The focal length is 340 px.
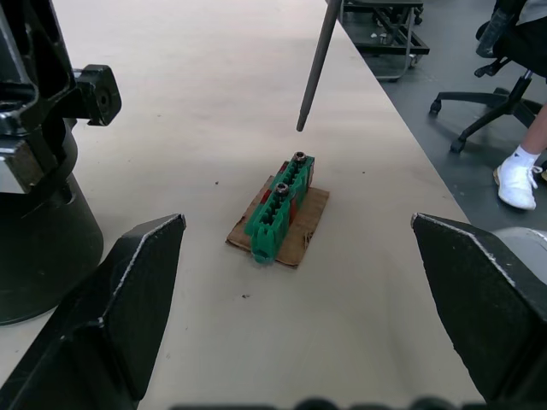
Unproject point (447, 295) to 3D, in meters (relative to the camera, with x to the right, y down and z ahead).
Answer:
(0.042, 0.022, 0.081)

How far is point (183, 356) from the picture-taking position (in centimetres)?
9.6

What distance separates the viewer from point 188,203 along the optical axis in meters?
0.140

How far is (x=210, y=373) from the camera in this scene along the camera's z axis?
9.2 centimetres

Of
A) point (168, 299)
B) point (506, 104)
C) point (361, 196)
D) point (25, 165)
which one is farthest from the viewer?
point (506, 104)

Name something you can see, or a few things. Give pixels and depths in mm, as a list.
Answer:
- small green-and-brown block (280, 209): 118 mm

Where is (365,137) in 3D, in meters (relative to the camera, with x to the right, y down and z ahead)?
(0.049, -0.035, 0.178)

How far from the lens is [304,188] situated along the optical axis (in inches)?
5.40

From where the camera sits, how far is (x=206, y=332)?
0.331ft

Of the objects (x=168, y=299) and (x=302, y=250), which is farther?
(x=302, y=250)

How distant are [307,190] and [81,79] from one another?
0.091 m

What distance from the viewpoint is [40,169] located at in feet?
0.224

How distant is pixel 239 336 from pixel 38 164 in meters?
0.069

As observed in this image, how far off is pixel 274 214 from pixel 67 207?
0.063 m

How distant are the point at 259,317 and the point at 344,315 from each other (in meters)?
0.027

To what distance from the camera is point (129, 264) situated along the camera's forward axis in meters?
0.067

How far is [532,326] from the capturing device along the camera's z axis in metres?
0.057

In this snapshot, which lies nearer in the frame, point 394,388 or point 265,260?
point 394,388
